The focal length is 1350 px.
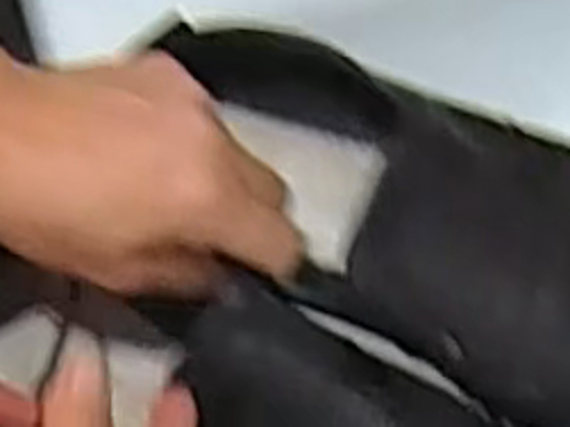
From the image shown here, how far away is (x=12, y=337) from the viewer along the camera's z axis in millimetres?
518

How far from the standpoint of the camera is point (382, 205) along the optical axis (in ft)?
1.490

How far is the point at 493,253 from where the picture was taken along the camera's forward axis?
1.515 feet

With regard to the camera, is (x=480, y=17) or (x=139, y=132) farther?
(x=480, y=17)

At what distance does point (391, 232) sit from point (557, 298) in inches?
2.50

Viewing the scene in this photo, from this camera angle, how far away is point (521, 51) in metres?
0.800

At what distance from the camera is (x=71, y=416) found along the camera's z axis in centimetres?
37.6

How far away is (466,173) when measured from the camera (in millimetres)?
480

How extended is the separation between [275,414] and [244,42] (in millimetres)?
140

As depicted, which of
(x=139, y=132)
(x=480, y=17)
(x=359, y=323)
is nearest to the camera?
(x=139, y=132)

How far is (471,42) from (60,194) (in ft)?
1.413

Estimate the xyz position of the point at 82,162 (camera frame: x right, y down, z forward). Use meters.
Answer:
(-0.064, -0.016, 0.423)

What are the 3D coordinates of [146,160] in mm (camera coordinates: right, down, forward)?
(-44, -17, 425)

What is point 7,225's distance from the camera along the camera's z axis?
1.394 feet

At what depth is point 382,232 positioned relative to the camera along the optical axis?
445 millimetres

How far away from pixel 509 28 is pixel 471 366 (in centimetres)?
37.3

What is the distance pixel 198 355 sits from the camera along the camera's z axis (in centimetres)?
46.5

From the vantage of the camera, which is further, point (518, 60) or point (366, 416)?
point (518, 60)

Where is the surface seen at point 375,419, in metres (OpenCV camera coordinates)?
(0.031, 0.071, 0.464)

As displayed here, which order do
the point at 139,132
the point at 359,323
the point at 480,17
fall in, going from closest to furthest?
the point at 139,132 < the point at 359,323 < the point at 480,17

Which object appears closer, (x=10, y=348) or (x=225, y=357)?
(x=225, y=357)

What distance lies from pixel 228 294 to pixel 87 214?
75mm
